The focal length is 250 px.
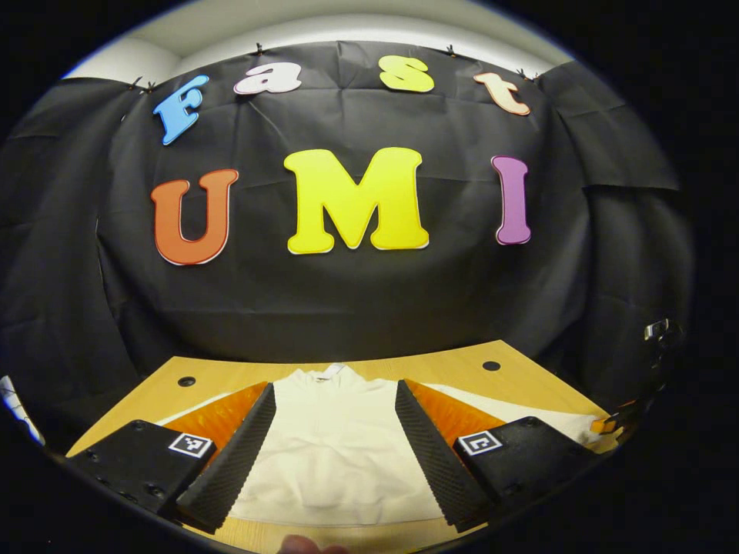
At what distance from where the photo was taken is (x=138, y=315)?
0.53m

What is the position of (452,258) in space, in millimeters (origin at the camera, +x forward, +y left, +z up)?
(638, -224, 58)

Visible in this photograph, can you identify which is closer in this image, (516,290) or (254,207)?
(254,207)

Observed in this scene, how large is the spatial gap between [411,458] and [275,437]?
0.23 meters

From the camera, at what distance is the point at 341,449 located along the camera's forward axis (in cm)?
29.7

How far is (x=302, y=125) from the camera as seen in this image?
1.779 feet

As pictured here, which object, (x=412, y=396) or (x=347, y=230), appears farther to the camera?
(x=347, y=230)

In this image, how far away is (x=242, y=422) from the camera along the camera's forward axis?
82mm

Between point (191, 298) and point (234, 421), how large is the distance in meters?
0.65

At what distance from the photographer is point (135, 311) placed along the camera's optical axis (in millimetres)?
526

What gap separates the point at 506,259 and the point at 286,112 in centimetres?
80.3

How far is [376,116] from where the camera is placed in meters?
0.57

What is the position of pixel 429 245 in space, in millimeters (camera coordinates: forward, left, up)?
(624, -159, 92)

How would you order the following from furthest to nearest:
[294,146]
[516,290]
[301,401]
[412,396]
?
[516,290] > [294,146] > [301,401] > [412,396]

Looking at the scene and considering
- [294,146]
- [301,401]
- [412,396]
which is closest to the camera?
[412,396]

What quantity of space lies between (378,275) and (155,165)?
0.81 m

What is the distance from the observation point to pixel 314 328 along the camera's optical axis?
2.060ft

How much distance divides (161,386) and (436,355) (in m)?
0.76

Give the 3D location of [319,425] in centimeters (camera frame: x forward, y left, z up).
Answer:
(35.2, 8.0, -29.7)

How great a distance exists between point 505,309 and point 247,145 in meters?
0.95

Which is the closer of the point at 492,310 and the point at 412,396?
the point at 412,396

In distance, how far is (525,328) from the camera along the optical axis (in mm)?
732

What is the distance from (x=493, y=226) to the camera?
2.057 ft
